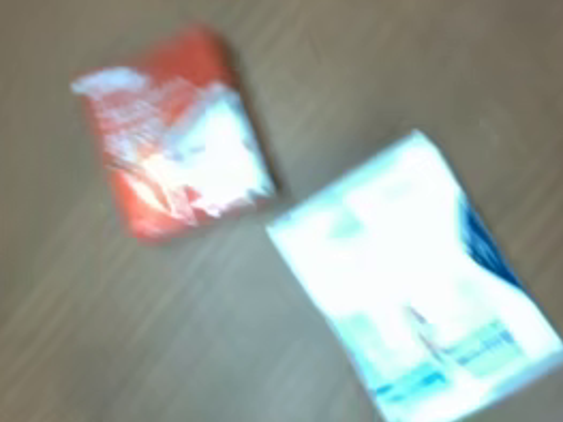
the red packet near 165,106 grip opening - 0.070 meters
